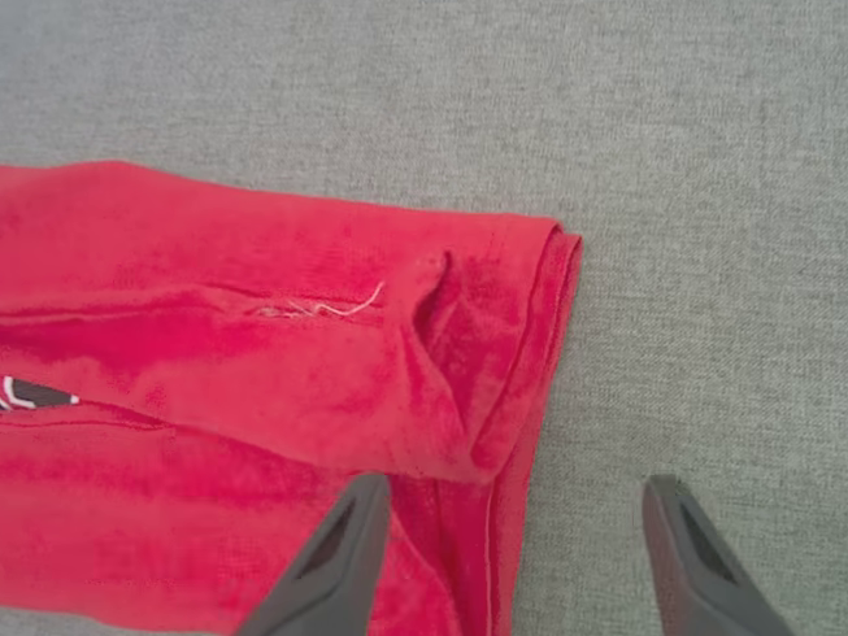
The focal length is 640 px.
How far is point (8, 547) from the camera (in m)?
0.188
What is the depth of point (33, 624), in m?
0.194
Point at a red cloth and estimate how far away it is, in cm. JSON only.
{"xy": [292, 340], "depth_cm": 17.1}
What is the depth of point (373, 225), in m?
0.179
